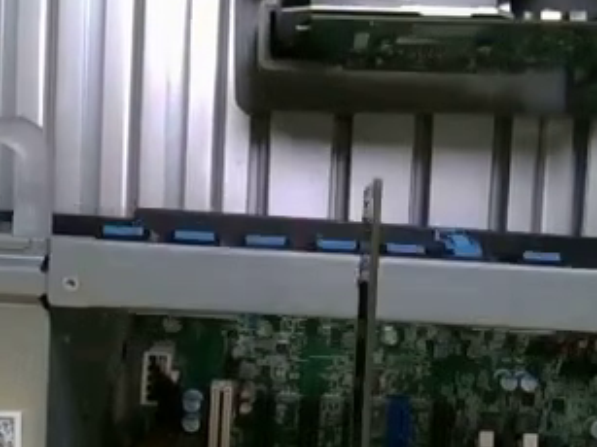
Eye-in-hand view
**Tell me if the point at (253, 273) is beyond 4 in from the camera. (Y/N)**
Y

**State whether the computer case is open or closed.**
Open, with the inside exposed

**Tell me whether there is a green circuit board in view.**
Yes, a green circuit board is visible.

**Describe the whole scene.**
The photo shows the inside of what looks like a computer or server chassis. A green circuit board covered in components runs along the bottom, below a grey metal bar with a row of blue tabs above it. Ribbed metal surfaces fill much of the upper part, with another circuit board in a dark frame at the top right.

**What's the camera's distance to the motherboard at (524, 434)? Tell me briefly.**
13.5 in from the camera.

